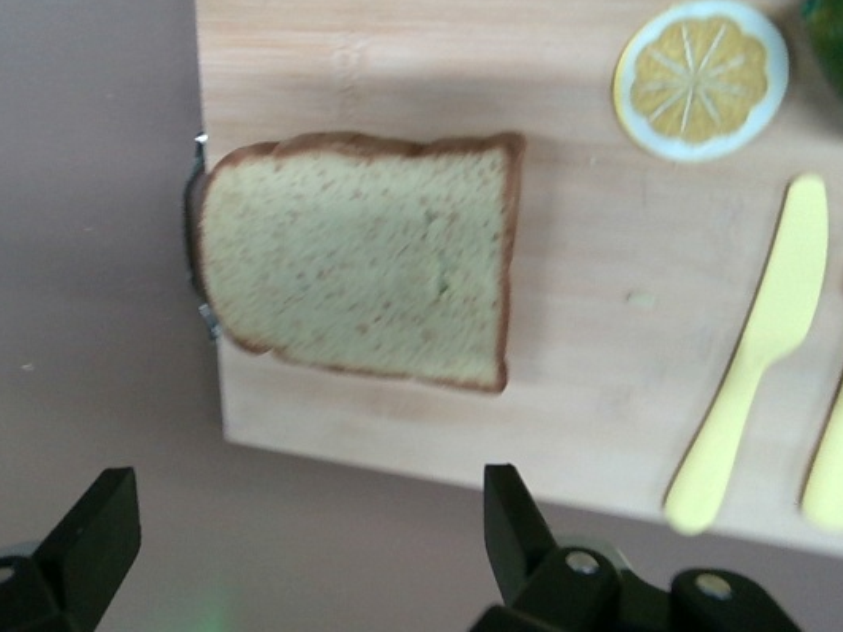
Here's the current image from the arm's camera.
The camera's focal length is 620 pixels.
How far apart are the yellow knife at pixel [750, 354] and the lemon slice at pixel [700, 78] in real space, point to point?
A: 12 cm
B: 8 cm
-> A: 12 cm
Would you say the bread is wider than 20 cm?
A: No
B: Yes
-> A: No
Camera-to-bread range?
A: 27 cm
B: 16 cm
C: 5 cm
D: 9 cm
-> A: 27 cm
